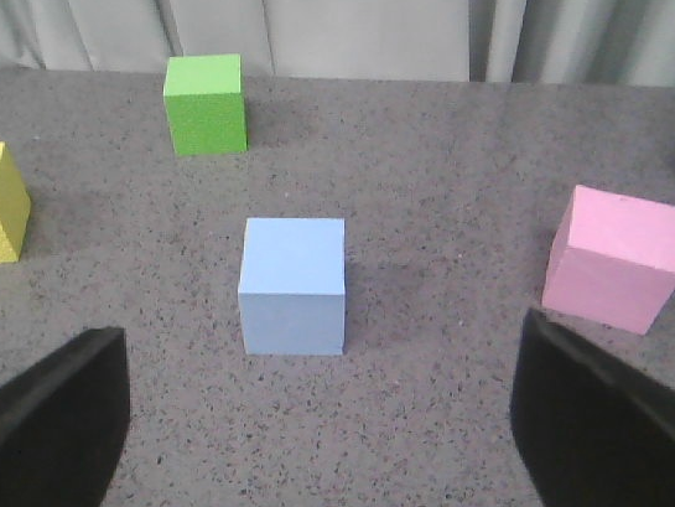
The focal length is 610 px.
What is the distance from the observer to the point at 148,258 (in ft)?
1.413

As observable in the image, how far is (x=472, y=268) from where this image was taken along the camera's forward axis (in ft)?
1.406

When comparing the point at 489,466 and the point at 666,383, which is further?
the point at 666,383

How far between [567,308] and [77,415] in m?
0.363

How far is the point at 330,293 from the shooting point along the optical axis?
332 mm

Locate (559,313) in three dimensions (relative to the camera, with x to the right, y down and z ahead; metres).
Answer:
(0.143, 0.038, 0.403)

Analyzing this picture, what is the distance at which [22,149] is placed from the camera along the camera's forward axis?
0.516 m

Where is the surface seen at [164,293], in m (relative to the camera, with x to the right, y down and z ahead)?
(-0.117, 0.027, 0.410)

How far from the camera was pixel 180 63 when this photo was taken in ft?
1.649

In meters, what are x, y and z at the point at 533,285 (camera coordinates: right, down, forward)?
(0.132, 0.021, 0.418)

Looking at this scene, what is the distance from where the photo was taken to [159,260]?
0.429 m

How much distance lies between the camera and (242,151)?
517mm

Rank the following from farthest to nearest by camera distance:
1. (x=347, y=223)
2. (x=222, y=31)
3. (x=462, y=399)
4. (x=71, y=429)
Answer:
(x=222, y=31)
(x=347, y=223)
(x=462, y=399)
(x=71, y=429)

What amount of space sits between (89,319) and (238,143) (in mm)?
195

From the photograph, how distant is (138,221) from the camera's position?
18.00 inches

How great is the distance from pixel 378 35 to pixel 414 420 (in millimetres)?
380

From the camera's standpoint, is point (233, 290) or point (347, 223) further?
point (347, 223)

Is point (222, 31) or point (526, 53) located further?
point (526, 53)

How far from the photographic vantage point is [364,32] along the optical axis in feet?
1.895

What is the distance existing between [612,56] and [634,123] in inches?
4.33

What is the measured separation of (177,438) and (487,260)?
0.237m

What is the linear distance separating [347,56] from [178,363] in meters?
0.361

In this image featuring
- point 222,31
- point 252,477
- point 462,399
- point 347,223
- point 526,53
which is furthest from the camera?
point 526,53
